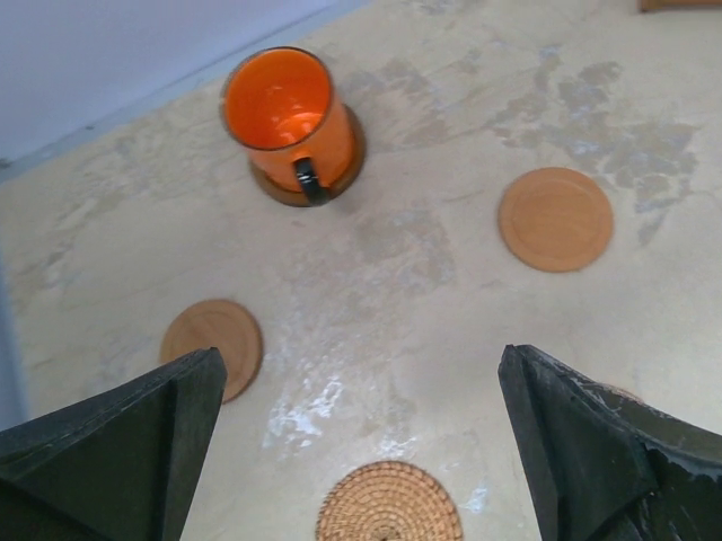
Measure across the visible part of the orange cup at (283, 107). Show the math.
Actual span ≈ 11.4 cm
Opposite edges: (245, 59), (339, 177)
Apparent span = √((339 - 245)² + (177 - 59)²) = 151 px
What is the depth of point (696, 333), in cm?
36.1
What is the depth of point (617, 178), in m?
0.40
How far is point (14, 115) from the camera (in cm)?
47.0
